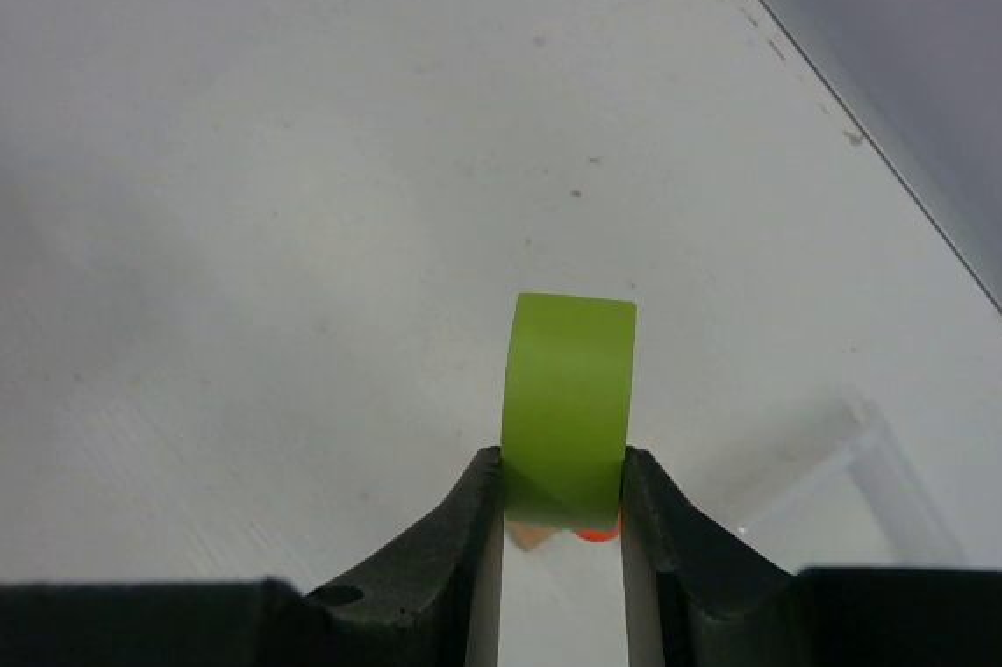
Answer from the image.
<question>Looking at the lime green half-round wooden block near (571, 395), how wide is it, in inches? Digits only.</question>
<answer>1.0</answer>
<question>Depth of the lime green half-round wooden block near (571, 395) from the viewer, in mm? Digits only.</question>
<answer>137</answer>
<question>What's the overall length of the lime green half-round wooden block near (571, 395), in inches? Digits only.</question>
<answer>2.0</answer>
